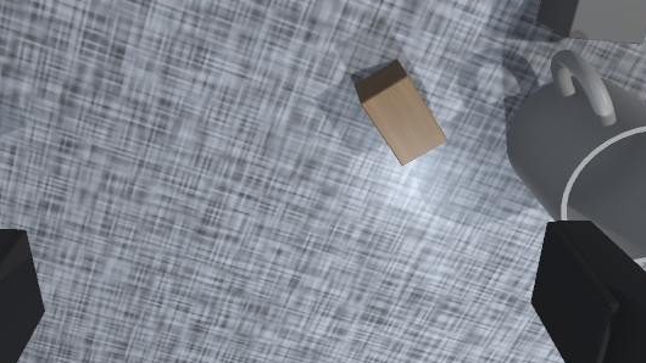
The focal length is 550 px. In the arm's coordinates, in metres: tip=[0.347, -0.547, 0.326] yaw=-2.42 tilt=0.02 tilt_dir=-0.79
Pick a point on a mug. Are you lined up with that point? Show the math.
Mug: pixel (627, 177)
Going straight down, the gripper lands at: (287, 4)
Error right in the picture ≈ 0.227 m
Error up in the picture ≈ -0.114 m
Picture right, in the arm's axes = (cos(yaw), sin(yaw)) = (cos(-2.42), sin(-2.42)) = (-0.751, -0.661)
Picture up, in the arm's axes = (-sin(yaw), cos(yaw)) = (0.661, -0.751)
Move = error right * picture right + error up * picture up = 0.227 * (-0.751, -0.661) + (-0.114) * (0.661, -0.751) = (-0.246, -0.064) m
New position = tip + move = (0.347, -0.547) + (-0.246, -0.064) = (0.101, -0.611) m
Distance to move = sqrt((-0.246)^2 + (-0.064)^2) = 0.254 m
Lined up (within 0.02 m)? 0.254 >= 0.02, so no
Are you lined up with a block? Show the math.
Block: pixel (399, 112)
Going straight down, the gripper lands at: (287, 4)
Error right in the picture ≈ 0.066 m
Error up in the picture ≈ -0.058 m
Picture right, in the arm's axes = (cos(yaw), sin(yaw)) = (cos(-2.42), sin(-2.42)) = (-0.751, -0.661)
Picture up, in the arm's axes = (-sin(yaw), cos(yaw)) = (0.661, -0.751)
Move = error right * picture right + error up * picture up = 0.066 * (-0.751, -0.661) + (-0.058) * (0.661, -0.751) = (-0.088, 0.000) m
New position = tip + move = (0.347, -0.547) + (-0.088, 0.000) = (0.259, -0.547) m
Distance to move = sqrt((-0.088)^2 + 0.000^2) = 0.088 m
Lined up (within 0.02 m)? 0.088 >= 0.02, so no
